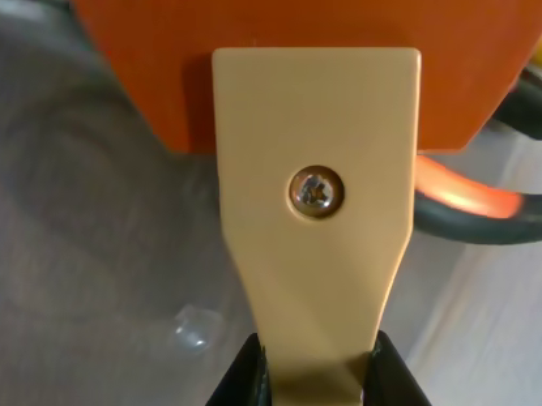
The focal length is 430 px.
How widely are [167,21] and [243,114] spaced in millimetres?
18

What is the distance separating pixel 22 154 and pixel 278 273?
83 mm

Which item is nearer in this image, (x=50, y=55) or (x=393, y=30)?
(x=393, y=30)

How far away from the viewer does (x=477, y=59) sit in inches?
2.50

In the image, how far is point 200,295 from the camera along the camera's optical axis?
0.439ft

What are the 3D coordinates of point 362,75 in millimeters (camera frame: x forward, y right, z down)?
(62, 14, -19)

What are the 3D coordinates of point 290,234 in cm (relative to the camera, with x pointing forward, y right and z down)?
(7.1, 0.4, 0.5)

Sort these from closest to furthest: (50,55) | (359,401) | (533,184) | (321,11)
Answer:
1. (321,11)
2. (359,401)
3. (50,55)
4. (533,184)

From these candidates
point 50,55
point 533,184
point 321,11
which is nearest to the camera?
point 321,11

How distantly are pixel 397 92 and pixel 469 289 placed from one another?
0.111 metres

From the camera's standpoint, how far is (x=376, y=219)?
0.069 m

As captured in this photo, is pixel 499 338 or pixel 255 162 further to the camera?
pixel 499 338

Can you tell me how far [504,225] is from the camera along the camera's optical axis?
9.9 cm

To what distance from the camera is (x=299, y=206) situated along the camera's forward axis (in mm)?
71

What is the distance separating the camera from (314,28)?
6.3cm

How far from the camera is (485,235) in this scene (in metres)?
0.100

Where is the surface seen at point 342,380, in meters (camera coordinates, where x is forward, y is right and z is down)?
(0.081, 0.014, 0.034)

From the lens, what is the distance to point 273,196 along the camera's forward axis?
6.9cm

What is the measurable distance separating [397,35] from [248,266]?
44 mm

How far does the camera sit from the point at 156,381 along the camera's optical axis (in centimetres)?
13.8

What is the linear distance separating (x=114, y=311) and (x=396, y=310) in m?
0.091

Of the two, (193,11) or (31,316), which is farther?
(31,316)
